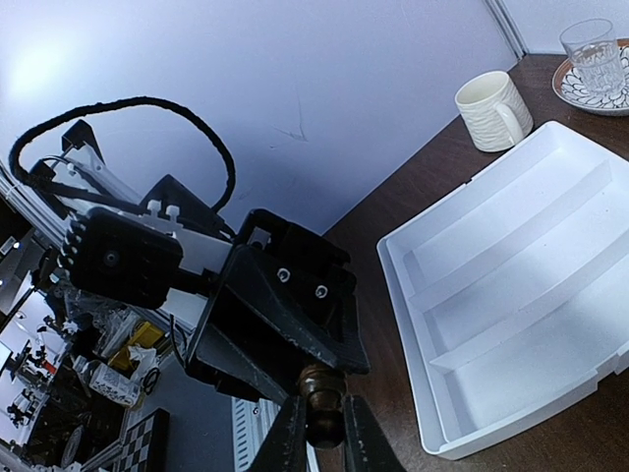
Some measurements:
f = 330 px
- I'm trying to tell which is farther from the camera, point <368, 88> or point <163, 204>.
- point <368, 88>
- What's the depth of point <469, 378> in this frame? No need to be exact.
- approx. 0.25 metres
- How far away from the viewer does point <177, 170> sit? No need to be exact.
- approx. 0.57 metres
